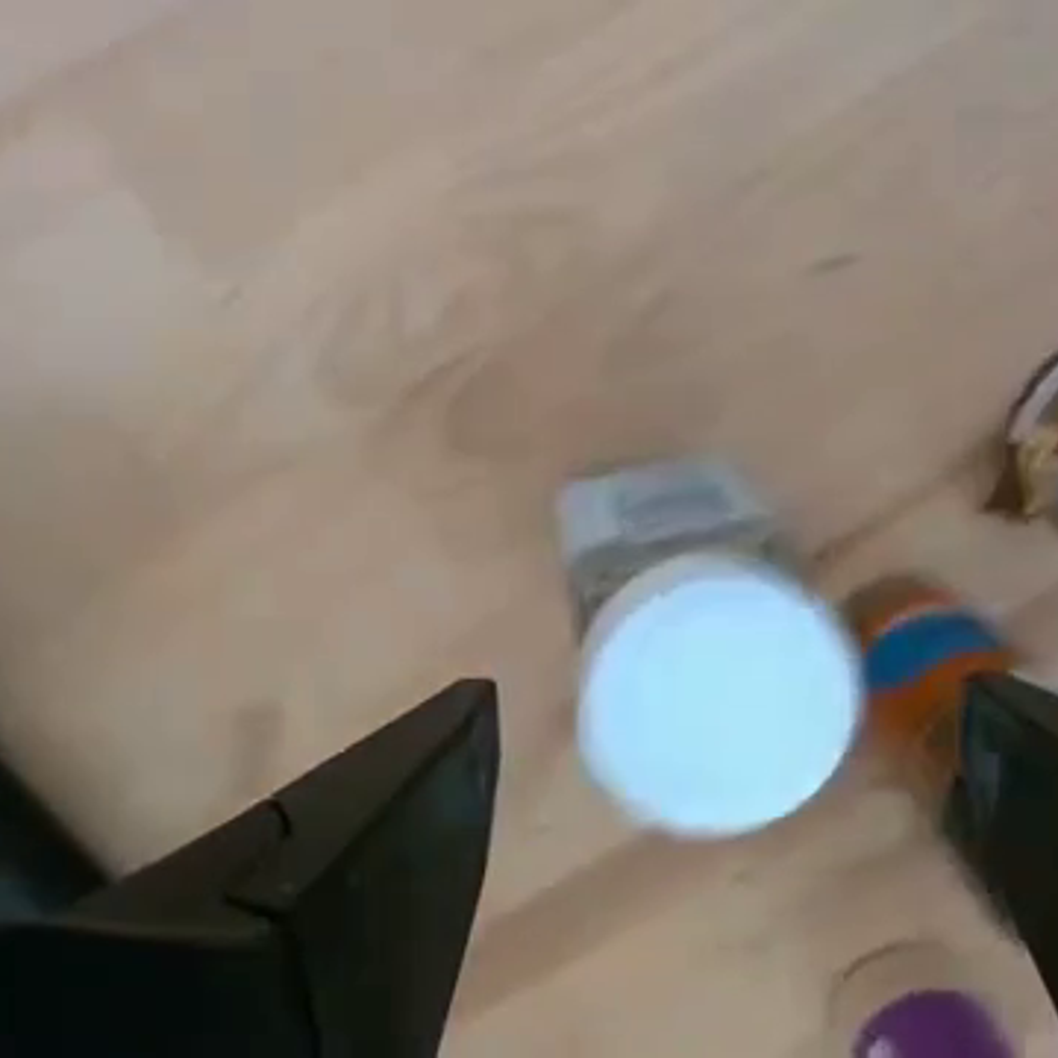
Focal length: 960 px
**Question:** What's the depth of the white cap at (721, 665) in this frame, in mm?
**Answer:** 149 millimetres

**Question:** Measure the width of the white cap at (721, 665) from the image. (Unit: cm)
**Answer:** 4.5 centimetres

